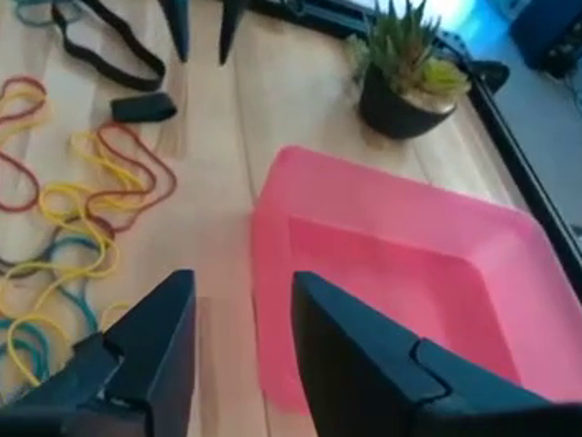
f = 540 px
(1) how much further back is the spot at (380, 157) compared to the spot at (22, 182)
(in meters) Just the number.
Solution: 0.224
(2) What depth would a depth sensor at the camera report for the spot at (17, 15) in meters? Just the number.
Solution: 0.459
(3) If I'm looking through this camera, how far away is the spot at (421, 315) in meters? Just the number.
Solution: 0.465
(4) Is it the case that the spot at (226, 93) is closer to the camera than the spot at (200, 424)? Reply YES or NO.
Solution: NO
